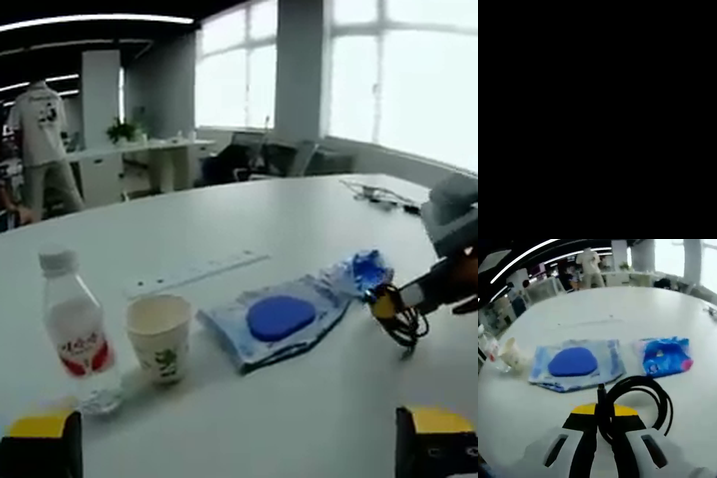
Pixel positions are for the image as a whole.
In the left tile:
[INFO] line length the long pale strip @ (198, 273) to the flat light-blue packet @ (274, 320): 193mm
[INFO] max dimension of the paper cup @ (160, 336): 98mm
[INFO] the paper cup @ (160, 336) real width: 59mm
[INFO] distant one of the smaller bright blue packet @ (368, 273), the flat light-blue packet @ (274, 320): the smaller bright blue packet
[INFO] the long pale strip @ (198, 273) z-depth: 555mm
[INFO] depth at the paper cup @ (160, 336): 287mm
